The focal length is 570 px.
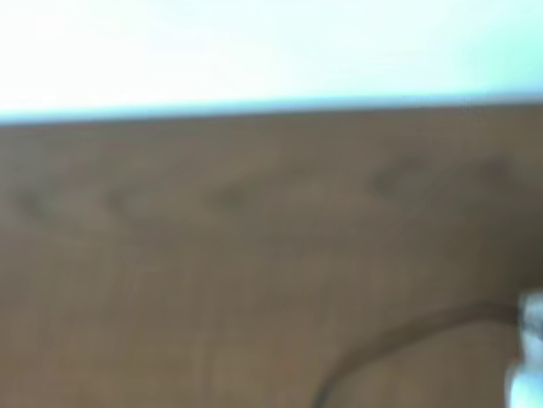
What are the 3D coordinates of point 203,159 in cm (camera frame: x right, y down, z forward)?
(-5.9, -4.0, 54.7)

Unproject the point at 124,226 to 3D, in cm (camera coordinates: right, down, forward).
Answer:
(-12.5, 2.1, 52.5)

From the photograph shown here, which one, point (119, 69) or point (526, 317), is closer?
point (526, 317)

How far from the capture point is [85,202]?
0.554 meters

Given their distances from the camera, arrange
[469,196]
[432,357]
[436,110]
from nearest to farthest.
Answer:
1. [432,357]
2. [469,196]
3. [436,110]

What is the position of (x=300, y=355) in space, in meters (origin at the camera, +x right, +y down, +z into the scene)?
(0.022, 0.109, 0.409)

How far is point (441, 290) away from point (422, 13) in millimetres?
217

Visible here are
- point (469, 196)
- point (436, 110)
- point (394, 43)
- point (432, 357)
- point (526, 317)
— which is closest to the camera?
point (526, 317)

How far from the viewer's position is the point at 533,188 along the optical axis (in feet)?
1.424

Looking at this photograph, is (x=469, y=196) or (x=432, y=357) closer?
(x=432, y=357)

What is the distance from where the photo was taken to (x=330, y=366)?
39.8cm

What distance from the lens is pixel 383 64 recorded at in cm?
49.5

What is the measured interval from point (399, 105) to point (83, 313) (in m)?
0.323

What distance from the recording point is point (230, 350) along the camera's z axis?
427mm

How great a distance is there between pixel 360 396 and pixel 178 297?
16.8 centimetres

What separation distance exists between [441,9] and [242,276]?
261 mm

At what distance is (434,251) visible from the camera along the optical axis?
42.7 centimetres

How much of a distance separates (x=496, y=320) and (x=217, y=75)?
32.9 cm

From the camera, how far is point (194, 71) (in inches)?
21.61

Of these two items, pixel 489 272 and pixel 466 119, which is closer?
pixel 489 272

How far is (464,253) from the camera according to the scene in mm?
418

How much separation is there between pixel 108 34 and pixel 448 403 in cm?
41.3

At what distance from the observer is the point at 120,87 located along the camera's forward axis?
0.584 m
